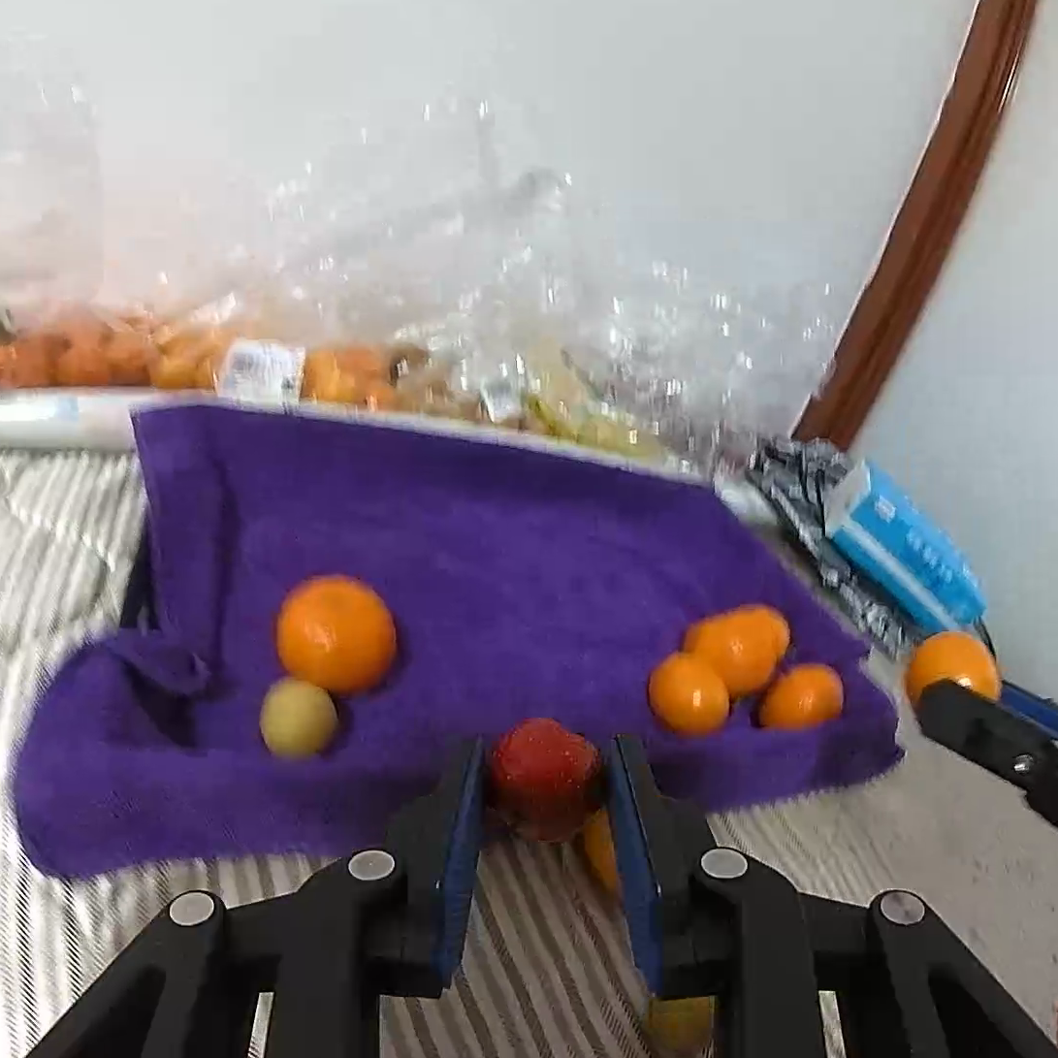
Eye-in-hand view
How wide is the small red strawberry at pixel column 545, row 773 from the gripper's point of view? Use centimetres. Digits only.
2.4
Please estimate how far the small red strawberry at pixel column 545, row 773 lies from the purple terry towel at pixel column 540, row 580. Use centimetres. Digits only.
19.0
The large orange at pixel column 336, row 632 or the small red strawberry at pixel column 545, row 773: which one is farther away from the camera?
large orange
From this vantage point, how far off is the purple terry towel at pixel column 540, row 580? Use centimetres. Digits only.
29.7
